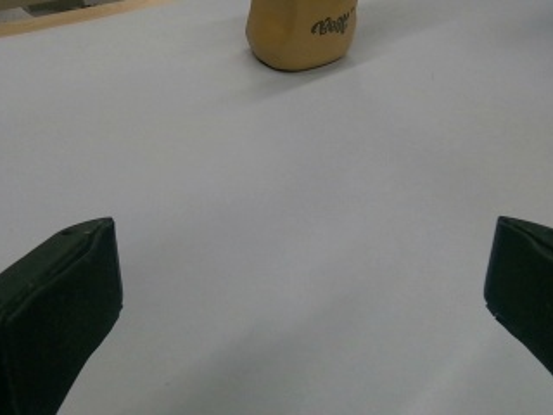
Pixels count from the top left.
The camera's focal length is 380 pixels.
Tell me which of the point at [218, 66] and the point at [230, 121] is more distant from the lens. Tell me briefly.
the point at [218, 66]
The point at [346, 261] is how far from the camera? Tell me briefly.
Approximately 6.6 inches.
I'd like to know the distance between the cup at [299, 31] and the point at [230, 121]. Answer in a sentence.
I'd say 3.3 inches.
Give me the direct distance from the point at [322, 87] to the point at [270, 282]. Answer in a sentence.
The distance is about 6.7 inches.
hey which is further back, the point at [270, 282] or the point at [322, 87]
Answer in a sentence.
The point at [322, 87] sits farther back.
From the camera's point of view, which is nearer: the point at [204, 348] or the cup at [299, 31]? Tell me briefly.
Going with the point at [204, 348].
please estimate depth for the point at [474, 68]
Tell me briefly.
12.1 inches, roughly.
